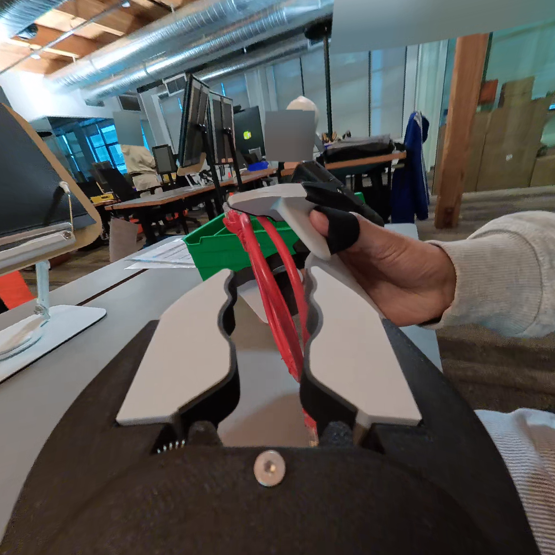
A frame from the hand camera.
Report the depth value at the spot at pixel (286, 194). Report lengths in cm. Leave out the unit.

17.2

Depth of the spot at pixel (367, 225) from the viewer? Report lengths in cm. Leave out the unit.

18.7

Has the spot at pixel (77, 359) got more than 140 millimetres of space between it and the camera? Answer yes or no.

yes

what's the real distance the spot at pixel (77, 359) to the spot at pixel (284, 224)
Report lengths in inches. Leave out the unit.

15.9

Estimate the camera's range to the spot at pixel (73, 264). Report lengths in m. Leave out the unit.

3.698

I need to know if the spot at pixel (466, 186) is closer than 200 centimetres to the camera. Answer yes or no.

no

